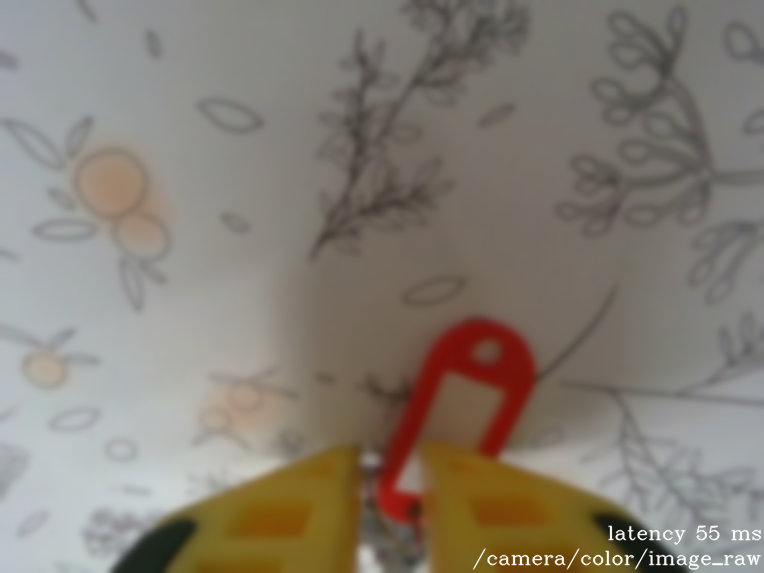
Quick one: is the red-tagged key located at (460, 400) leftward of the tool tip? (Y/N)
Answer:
N
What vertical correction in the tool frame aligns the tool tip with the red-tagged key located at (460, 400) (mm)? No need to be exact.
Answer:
up 12 millimeters
